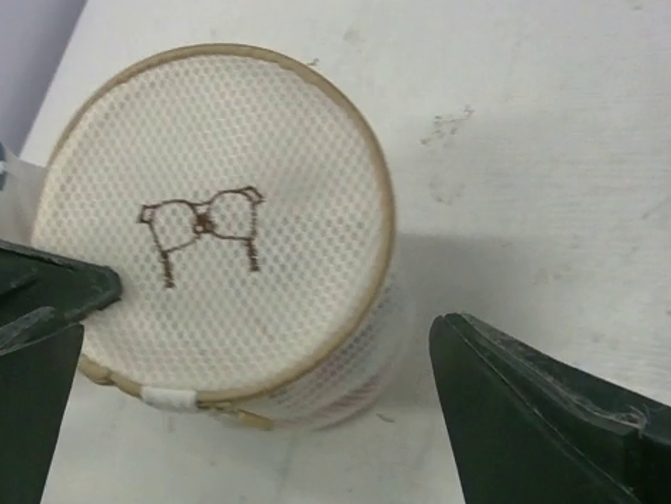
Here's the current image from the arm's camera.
Q1. Can you tell how far the point at column 376, row 156 is from the camera (centimeters)? Number only.
A1. 24.4

Q2. Could you check which is nearer to the camera, the point at column 459, row 447 or the point at column 256, row 264?
A2. point at column 459, row 447

Q3. The point at column 668, row 272 is how far from the camera (centimeters)? Number only.
A3. 32.1

Q4. In this image, which is closer: the point at column 129, row 458 or the point at column 346, row 212?
A4. point at column 346, row 212

Q5. Depth to the point at column 369, row 85, please. Report lengths in centimeters. Number only.
A5. 47.3

Q6. Q: distance between the point at column 376, row 156 and the point at column 369, row 85 (centimeters)? Number only.
A6. 24.6

